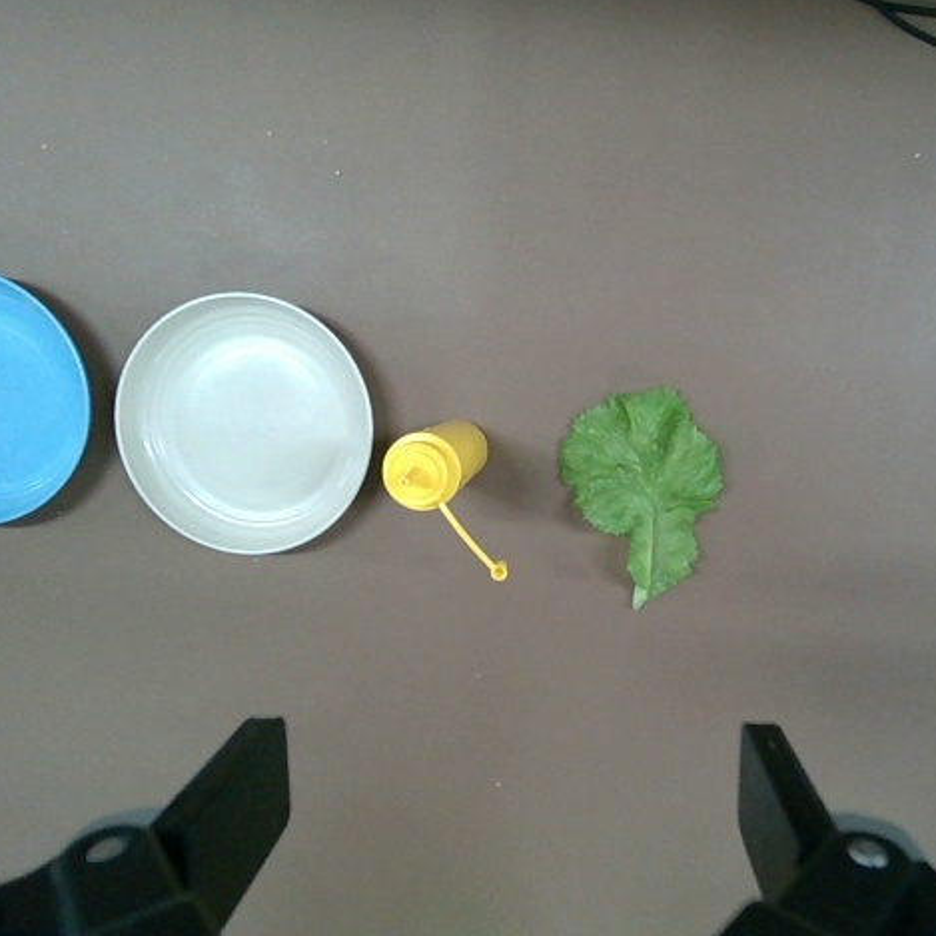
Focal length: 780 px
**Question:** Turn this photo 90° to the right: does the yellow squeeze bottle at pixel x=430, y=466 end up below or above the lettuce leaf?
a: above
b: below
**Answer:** a: above

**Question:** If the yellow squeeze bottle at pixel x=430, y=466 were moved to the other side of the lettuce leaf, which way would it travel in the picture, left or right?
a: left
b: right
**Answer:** b: right

